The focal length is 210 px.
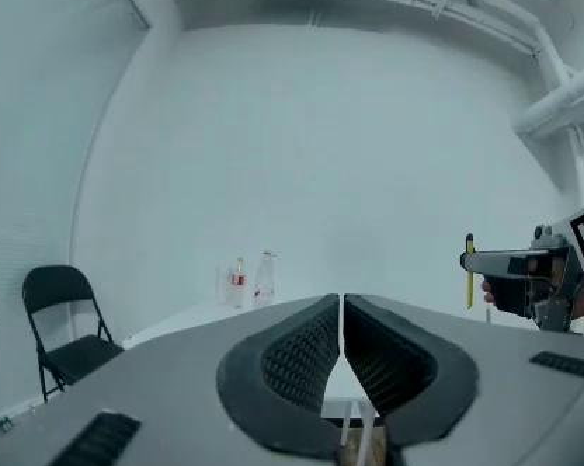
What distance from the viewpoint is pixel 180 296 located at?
3.933 ft

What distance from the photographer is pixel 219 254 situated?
46.02 inches

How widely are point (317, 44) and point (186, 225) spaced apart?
149.1 cm

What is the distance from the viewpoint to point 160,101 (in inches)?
50.57

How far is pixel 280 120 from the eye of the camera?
1150 mm

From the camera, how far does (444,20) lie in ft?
3.21

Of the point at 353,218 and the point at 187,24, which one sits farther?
the point at 187,24

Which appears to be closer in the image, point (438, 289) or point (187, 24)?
point (438, 289)

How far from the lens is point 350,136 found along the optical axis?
3.565 ft

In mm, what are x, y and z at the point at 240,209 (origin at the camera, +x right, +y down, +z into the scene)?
(-279, -121, 1162)

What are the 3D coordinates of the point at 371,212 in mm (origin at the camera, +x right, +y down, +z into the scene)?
(416, -101, 1063)

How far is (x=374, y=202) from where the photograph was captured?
1.06 m

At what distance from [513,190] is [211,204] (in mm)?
1933

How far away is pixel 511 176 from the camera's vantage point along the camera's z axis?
0.92 meters

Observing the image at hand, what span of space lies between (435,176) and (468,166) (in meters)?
0.27

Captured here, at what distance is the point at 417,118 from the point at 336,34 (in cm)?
91.2

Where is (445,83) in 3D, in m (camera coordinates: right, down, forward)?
(1.055, -1.040, 0.995)

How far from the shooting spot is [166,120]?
1.26m

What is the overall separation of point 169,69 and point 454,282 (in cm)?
247.8

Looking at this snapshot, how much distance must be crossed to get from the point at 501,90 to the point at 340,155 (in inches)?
60.77
